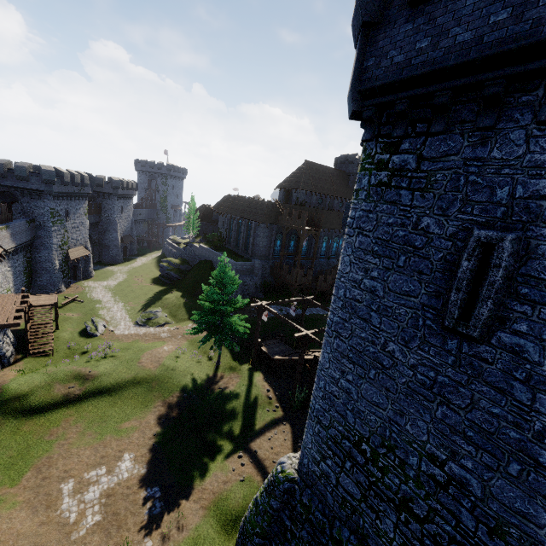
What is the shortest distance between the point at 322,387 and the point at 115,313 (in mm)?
34397

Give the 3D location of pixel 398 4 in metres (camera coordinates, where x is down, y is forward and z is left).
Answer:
(-6.78, 6.90, -3.18)

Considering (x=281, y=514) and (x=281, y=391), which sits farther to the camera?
(x=281, y=391)

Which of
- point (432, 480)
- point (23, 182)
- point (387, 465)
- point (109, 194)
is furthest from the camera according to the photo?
point (109, 194)

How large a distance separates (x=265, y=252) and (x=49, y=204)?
30104 mm

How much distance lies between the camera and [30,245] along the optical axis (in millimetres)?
36656

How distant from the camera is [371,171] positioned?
323 inches

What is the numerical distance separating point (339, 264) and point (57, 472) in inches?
779

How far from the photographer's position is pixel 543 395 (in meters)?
5.41

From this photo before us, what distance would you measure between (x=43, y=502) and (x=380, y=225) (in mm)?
20793

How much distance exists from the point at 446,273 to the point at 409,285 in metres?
0.98

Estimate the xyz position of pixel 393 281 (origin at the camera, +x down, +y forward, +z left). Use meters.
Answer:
(0.26, 7.79, -3.45)

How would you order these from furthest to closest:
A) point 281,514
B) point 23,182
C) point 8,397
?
1. point 23,182
2. point 8,397
3. point 281,514

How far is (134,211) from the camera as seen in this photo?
68.8 meters

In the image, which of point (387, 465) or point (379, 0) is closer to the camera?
point (379, 0)

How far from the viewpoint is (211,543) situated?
43.4ft

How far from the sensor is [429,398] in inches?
281

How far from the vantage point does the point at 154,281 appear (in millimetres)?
50250

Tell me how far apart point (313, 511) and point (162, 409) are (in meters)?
14.8

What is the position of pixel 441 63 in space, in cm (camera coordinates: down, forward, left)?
(-475, 619, -382)

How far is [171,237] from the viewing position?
66.6 m

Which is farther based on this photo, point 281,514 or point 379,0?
point 281,514

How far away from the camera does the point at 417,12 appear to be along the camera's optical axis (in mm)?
6551
